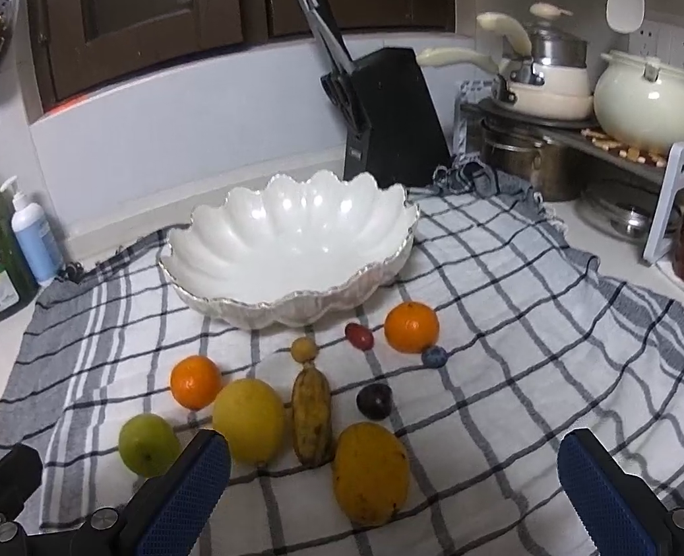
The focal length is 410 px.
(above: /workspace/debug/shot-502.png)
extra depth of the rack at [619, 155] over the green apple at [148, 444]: 15.6 cm
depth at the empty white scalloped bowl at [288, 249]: 51.8 cm
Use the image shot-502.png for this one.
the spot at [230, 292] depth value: 44.3 cm
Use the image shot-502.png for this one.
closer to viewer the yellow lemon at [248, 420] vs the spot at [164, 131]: the yellow lemon at [248, 420]
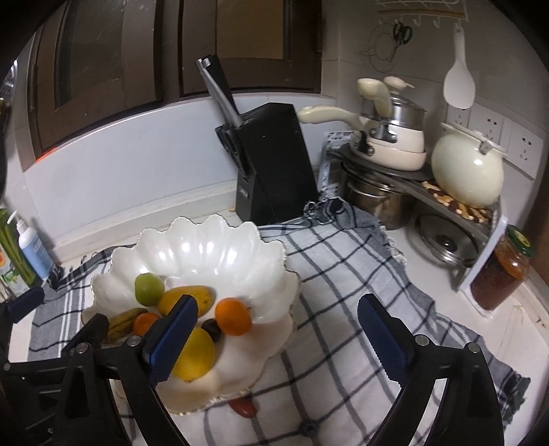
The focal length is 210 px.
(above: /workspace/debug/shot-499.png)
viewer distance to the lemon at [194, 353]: 17.0 cm
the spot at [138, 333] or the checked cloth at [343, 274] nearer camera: the spot at [138, 333]
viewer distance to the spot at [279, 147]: 33.1 cm
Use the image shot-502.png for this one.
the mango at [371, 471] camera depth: 22.6 cm
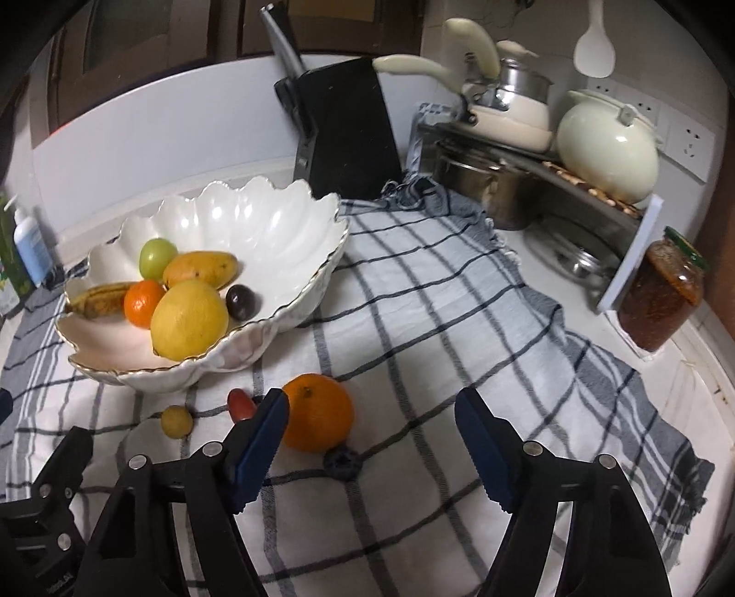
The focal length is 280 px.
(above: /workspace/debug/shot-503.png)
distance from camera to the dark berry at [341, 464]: 14.1 cm
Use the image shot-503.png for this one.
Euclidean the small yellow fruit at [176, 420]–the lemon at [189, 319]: 6.7 cm
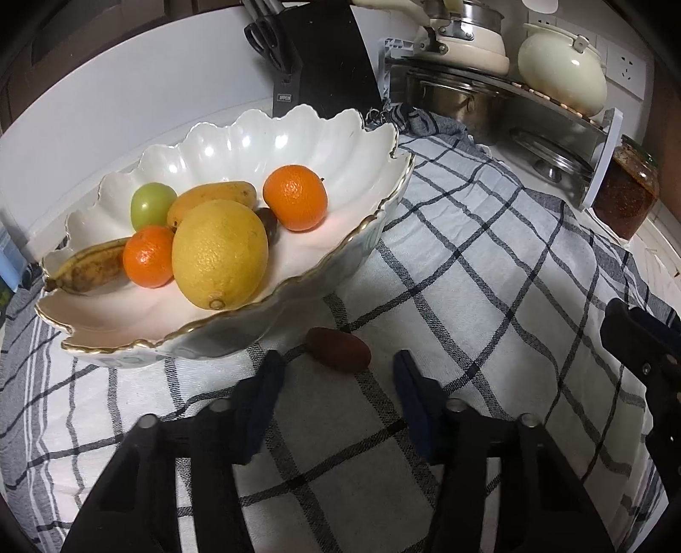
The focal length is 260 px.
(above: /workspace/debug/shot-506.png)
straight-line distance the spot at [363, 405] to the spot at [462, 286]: 10.0 cm
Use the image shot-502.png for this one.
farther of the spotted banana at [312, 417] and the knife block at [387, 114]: the knife block
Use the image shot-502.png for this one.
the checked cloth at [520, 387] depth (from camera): 30.1 cm
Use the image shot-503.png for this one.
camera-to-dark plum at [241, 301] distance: 21.0 cm
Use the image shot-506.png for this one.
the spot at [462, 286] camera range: 15.9 cm
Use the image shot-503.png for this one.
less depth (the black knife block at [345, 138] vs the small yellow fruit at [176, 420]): the small yellow fruit
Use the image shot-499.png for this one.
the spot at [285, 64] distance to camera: 39.7 cm
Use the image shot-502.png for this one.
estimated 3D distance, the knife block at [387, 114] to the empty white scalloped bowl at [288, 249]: 24.1 cm
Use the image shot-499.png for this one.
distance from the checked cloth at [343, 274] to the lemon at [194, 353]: 24.7 cm
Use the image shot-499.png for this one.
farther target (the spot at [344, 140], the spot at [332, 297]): the spot at [344, 140]
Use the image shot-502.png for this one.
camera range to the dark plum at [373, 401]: 28.9 cm
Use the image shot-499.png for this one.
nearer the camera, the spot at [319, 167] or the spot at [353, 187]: the spot at [353, 187]
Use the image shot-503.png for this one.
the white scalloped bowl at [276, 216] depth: 29.4 cm
